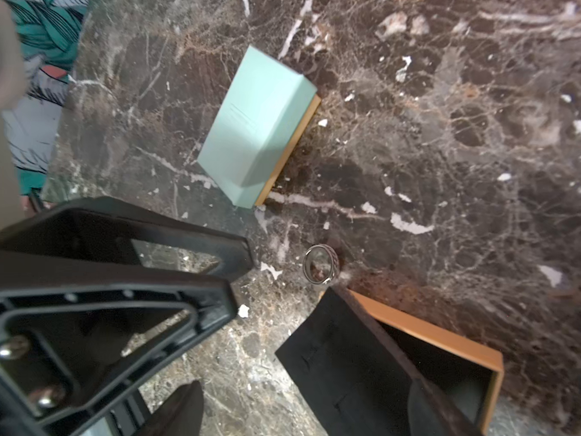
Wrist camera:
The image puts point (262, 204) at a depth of 205 mm.
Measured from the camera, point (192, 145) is 261 mm away.
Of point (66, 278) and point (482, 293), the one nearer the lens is point (66, 278).
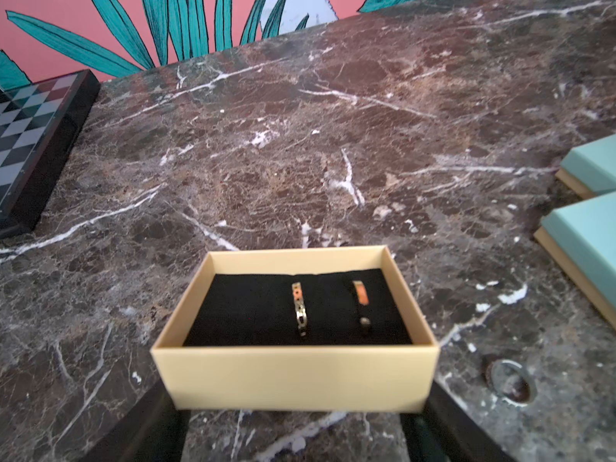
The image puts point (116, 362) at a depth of 184 mm.
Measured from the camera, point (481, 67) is 320 mm away.
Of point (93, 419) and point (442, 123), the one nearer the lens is point (93, 419).
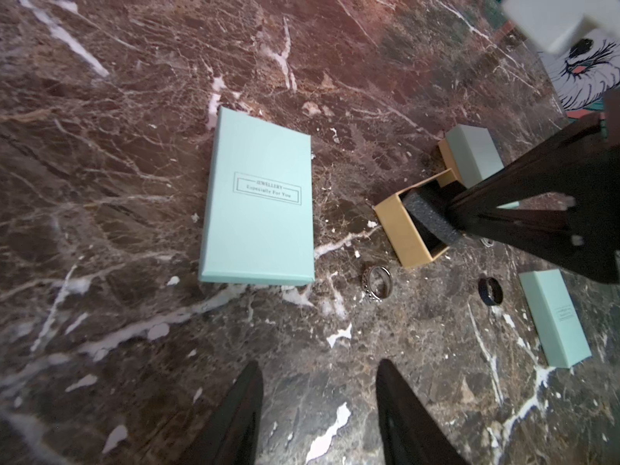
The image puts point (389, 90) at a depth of 251 mm.
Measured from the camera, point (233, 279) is 116 mm away.
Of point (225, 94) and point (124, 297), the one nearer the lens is point (124, 297).
